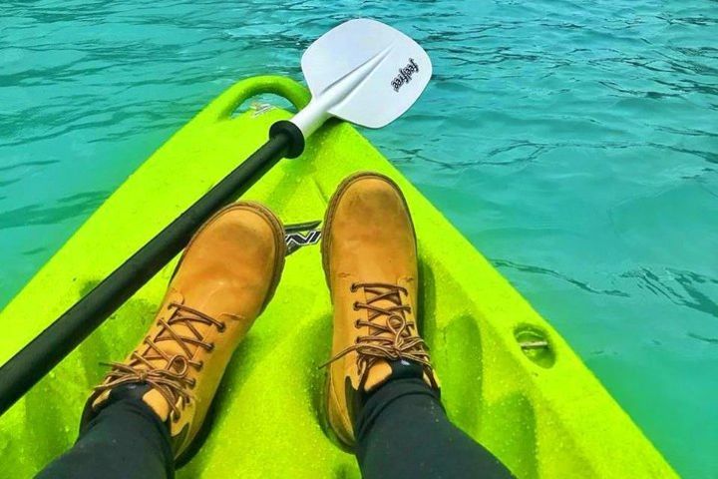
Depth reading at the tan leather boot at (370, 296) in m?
1.17 m.
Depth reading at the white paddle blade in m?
1.66 m.
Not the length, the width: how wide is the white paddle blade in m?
0.17 m.
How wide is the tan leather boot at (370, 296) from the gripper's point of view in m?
0.09 m.
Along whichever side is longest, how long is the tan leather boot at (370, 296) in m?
0.30 m.
